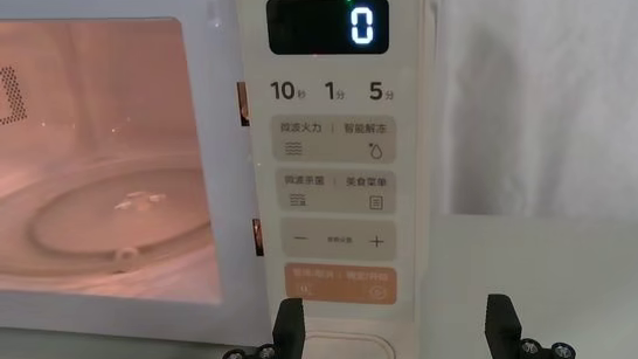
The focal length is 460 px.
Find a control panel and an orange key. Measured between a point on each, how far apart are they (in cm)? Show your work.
Control panel: pixel (333, 167), depth: about 21.9 cm
Orange key: pixel (340, 283), depth: about 24.1 cm
Gap in the image plane: about 6.1 cm
Depth gap = 24.1 - 21.9 = 2.2 cm
Distance = sqrt(gap in the image plane^2 + depth gap^2) = sqrt(6.1^2 + 2.2^2) = 6.5 cm
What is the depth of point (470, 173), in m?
0.593
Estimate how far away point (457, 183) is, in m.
0.601
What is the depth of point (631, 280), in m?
0.391
